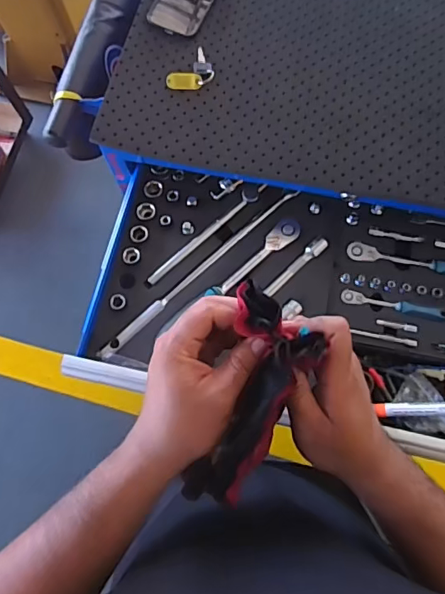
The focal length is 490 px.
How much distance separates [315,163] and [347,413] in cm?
33.6

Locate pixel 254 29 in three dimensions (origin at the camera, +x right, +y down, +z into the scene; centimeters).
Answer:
(4.9, -39.9, 65.7)

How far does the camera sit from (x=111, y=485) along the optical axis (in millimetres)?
379

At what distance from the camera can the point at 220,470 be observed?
15.38 inches

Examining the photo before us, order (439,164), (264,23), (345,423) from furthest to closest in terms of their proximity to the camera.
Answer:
(264,23) → (439,164) → (345,423)

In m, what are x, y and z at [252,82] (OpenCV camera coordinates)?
(0.043, -0.305, 0.634)

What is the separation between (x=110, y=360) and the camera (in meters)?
0.624

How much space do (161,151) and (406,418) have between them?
445 millimetres

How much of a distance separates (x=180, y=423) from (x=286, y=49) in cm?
53.8

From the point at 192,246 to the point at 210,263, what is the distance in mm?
35

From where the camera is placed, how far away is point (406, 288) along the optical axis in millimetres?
634

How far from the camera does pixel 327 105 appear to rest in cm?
62.0

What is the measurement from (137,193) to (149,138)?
3.50 inches

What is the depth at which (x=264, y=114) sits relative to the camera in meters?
0.618

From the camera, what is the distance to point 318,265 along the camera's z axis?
2.132 ft

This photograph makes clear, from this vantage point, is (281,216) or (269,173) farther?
(281,216)

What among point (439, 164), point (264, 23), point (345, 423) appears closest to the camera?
point (345, 423)

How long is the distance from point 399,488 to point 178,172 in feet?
1.540

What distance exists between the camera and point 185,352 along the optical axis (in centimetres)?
37.6

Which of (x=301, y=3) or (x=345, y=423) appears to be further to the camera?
(x=301, y=3)

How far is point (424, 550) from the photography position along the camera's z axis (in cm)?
41.3

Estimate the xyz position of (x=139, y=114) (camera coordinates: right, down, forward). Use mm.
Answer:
(-109, -251, 615)

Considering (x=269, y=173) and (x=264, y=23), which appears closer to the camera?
(x=269, y=173)
